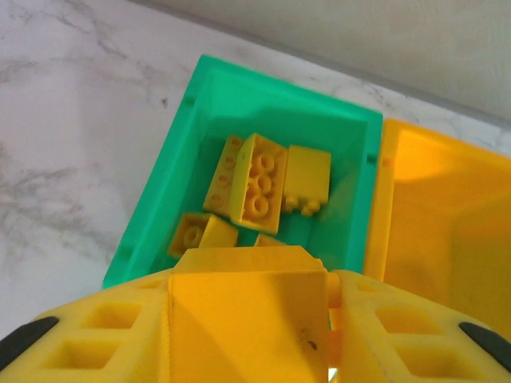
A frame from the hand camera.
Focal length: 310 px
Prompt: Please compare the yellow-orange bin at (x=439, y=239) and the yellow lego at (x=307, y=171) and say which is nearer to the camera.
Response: The yellow lego

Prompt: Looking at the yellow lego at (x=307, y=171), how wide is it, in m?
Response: 0.032 metres

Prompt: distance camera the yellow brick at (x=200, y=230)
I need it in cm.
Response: 21.0 centimetres

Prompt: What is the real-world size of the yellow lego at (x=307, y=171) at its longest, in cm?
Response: 4.9 centimetres

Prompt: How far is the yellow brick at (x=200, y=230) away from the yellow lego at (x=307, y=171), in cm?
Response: 8.5 centimetres

